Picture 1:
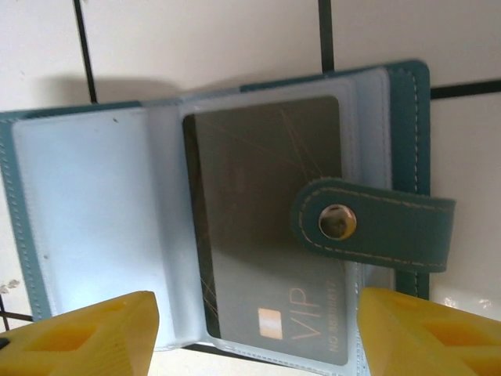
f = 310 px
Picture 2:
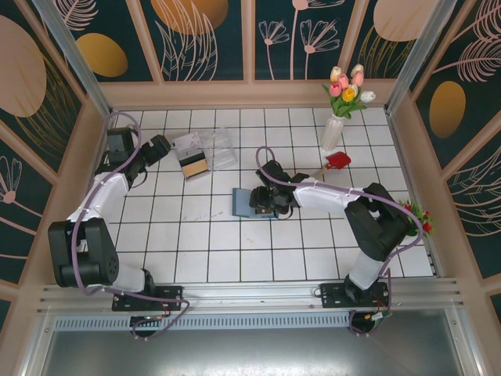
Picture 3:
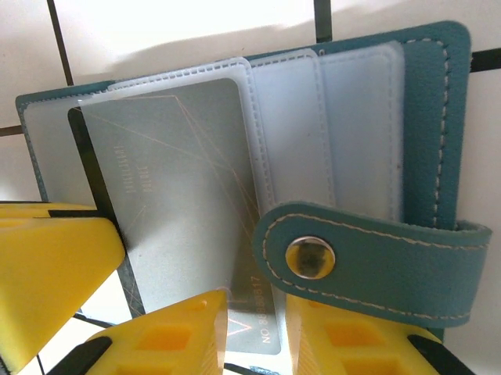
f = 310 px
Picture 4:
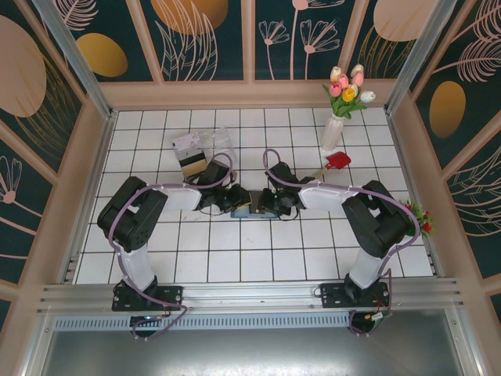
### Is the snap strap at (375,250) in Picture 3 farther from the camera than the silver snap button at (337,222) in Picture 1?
no

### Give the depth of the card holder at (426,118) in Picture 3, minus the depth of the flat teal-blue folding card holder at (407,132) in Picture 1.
-1.0in

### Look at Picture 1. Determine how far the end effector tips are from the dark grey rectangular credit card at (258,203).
1.3in

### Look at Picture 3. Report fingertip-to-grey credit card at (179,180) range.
1.7in

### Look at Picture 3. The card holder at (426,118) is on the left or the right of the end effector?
right

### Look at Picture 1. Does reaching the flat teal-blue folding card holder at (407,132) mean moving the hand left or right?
right

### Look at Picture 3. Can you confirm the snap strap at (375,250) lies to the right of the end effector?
yes

